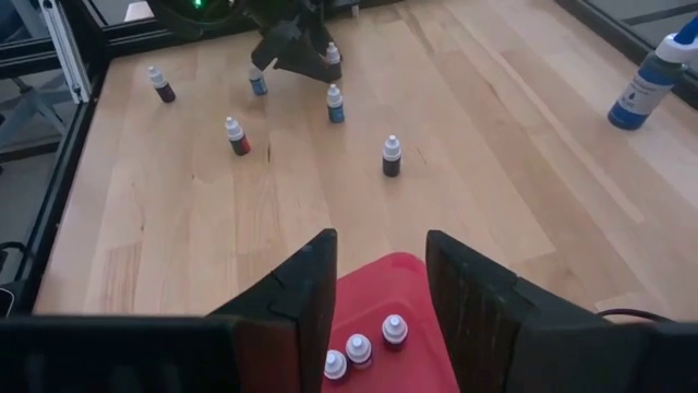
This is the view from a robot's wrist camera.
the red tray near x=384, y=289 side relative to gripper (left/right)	right
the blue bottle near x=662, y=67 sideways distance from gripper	right 11.3 inches
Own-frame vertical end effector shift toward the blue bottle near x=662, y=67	up
